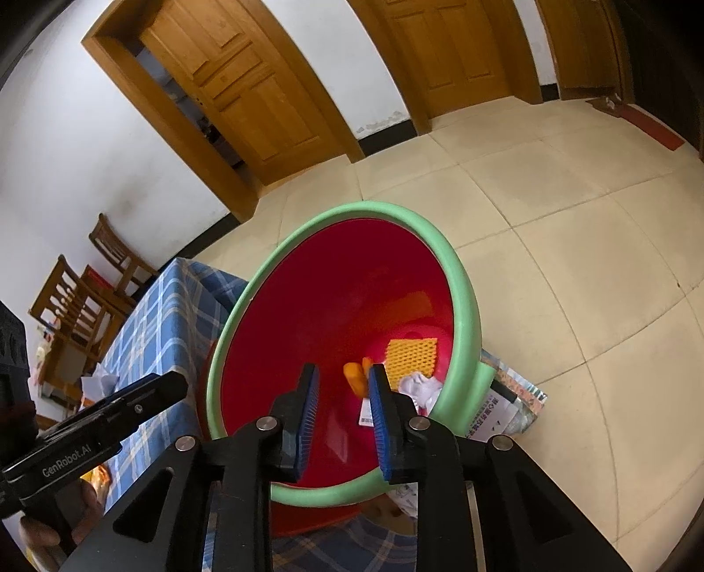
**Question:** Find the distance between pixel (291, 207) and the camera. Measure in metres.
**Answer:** Depth: 1.55 m.

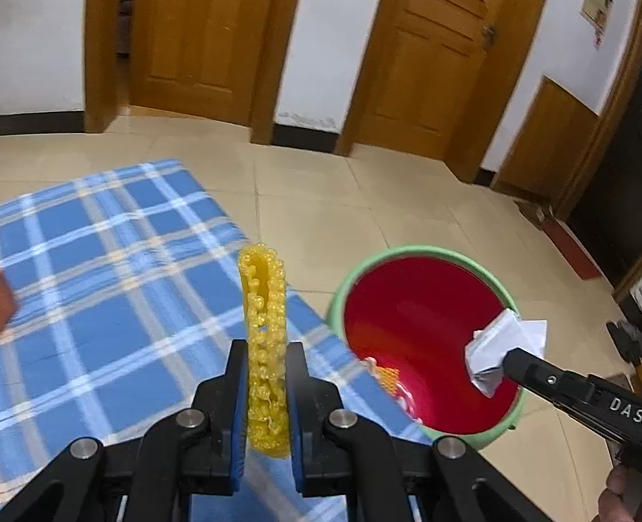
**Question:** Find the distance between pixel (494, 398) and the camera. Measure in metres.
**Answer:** Depth: 0.36 m.

